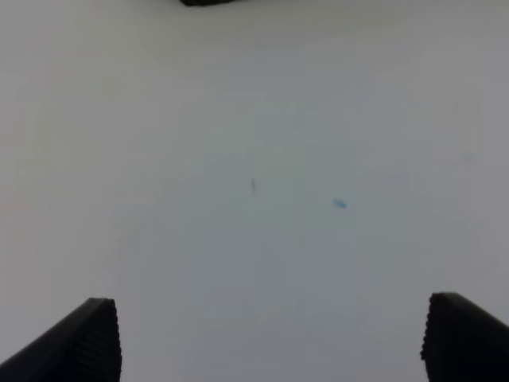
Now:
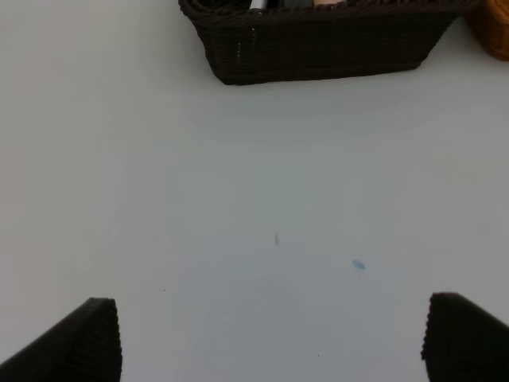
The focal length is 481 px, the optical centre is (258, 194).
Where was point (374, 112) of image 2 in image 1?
[348, 30]
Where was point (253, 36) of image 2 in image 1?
out of view
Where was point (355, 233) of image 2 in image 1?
[332, 167]
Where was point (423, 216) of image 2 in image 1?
[402, 144]
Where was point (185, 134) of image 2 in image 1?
[140, 64]
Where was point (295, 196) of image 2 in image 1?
[266, 131]
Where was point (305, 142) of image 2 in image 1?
[275, 68]
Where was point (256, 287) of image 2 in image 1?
[229, 232]
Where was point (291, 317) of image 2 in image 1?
[268, 261]
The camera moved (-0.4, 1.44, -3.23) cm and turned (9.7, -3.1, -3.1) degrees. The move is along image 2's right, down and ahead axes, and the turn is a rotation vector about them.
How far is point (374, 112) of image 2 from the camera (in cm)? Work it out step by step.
Same point in image 1: (348, 30)
Lens distortion: small
Corrected for the turn = (348, 30) rotated by (-9.7, 3.1, 3.1) degrees = (377, 121)
Shift in y = 121 - 112 = 9 px, too small to triangulate
Estimated depth ~ 51.7 cm
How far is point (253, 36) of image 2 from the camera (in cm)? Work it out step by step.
Same point in image 1: out of view, so can't triangulate
Estimated depth ~ 46.8 cm
